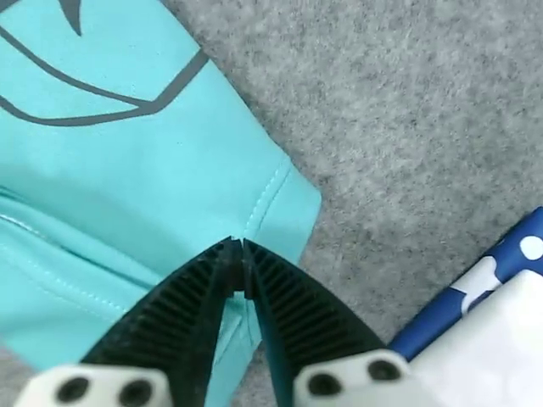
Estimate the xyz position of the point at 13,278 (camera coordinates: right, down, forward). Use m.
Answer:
(-0.088, 0.028, 0.134)

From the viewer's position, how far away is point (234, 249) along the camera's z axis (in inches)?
5.06

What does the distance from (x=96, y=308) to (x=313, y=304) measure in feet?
0.28

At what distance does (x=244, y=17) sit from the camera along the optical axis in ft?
0.47

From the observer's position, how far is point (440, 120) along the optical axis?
0.537 ft

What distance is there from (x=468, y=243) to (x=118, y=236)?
15.5 centimetres

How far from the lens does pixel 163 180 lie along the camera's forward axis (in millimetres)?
141

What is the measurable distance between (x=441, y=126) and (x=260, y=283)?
10.8 cm

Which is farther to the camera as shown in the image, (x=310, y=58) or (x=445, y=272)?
(x=445, y=272)

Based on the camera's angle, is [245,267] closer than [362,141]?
Yes

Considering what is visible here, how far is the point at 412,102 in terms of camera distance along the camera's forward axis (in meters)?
0.16

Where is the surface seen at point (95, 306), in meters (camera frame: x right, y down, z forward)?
(-0.062, 0.039, 0.139)

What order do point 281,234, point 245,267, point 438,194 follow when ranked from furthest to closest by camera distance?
point 438,194 > point 281,234 > point 245,267

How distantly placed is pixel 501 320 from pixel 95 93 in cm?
17.9

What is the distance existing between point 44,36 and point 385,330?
18.6 centimetres

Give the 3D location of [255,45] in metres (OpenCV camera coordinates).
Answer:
(-0.004, -0.058, 0.145)

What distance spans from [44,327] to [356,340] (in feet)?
0.37

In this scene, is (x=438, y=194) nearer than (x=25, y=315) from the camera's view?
No

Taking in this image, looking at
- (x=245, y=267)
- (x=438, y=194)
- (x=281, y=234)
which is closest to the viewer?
(x=245, y=267)

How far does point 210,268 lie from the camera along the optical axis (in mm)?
116

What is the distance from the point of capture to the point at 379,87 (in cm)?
15.6

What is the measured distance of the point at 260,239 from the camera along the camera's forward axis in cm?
14.6

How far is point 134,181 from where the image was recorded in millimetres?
140
